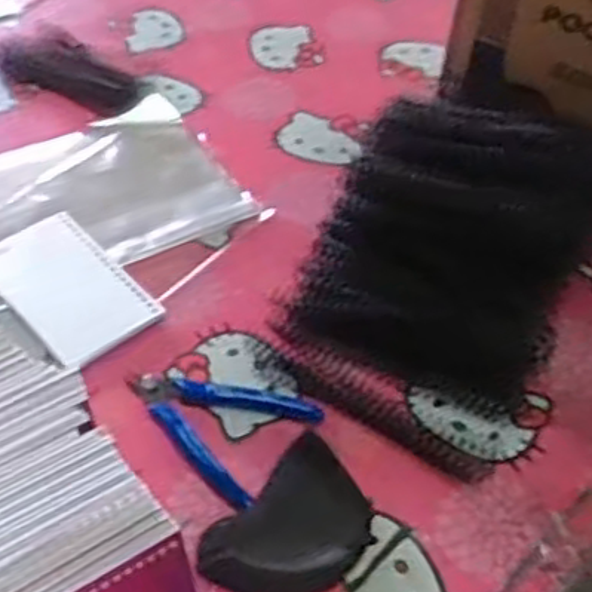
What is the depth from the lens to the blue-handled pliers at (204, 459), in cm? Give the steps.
Opposite edges: (130, 381), (323, 418)
Physical size across the view ~ 12.3 cm
Apparent size = sqrt((323 - 130)**2 + (418 - 381)**2) = 197 px
Focal length ~ 910 px
Distance from the camera = focal length * physical size / apparent size = 910 * 12.3 / 197 = 56.8 cm
